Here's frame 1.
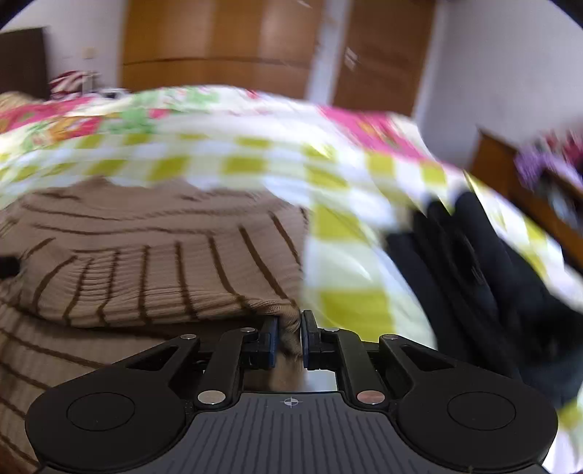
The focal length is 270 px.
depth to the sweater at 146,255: 19.2 cm
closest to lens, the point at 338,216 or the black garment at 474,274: the black garment at 474,274
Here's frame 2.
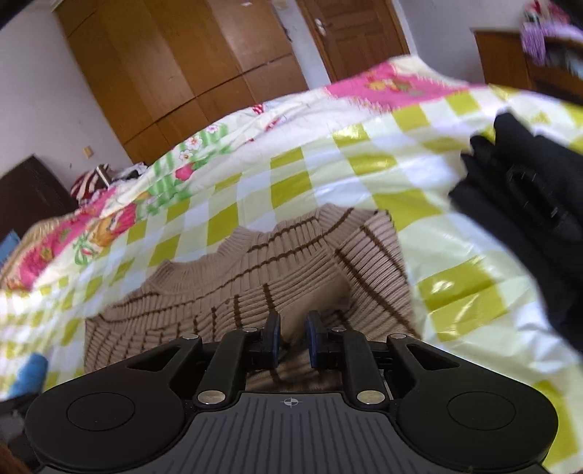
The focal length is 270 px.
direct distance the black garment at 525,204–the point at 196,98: 224.4 cm
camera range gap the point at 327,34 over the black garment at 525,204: 178.0 cm
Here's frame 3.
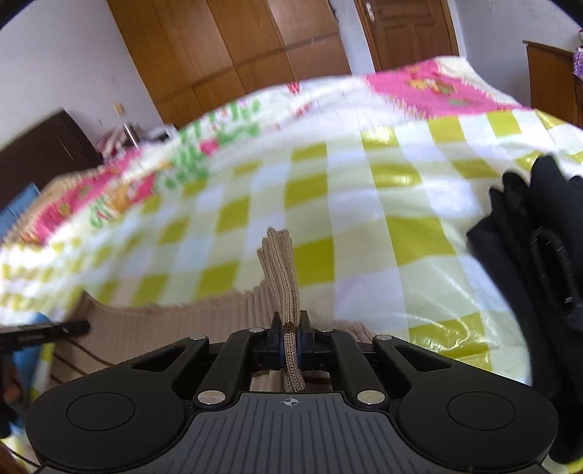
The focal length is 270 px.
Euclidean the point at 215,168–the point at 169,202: 11.2 cm
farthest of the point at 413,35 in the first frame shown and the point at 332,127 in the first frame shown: the point at 413,35 in the first frame shown
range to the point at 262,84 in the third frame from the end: 182.3 cm
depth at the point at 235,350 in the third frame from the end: 7.7 cm
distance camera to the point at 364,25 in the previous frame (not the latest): 185.4 cm
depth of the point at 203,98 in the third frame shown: 192.1 cm
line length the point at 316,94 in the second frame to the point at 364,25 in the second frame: 210.3 cm
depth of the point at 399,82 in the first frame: 220.8 cm
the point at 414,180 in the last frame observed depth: 28.7 cm
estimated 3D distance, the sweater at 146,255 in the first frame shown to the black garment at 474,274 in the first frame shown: 24.5 cm
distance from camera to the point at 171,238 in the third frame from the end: 21.4 cm
